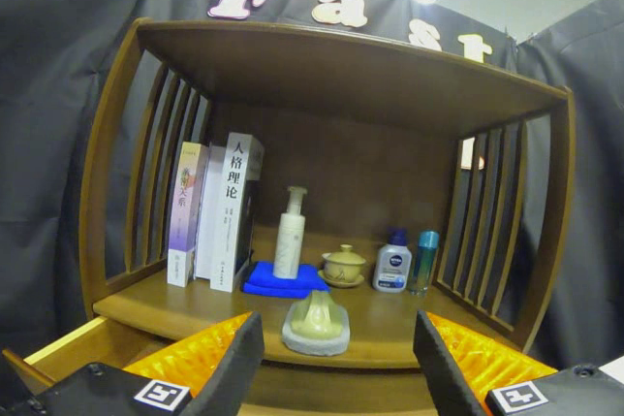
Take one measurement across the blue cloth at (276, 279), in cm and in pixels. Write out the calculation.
Physical span ≈ 12.1 cm
Opposite edges: (248, 278), (325, 282)
Span in the image = √((325 − 248)² + (282 − 278)²) = 77 px
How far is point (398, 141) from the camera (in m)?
0.654
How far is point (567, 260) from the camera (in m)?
0.871
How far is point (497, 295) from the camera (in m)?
0.409
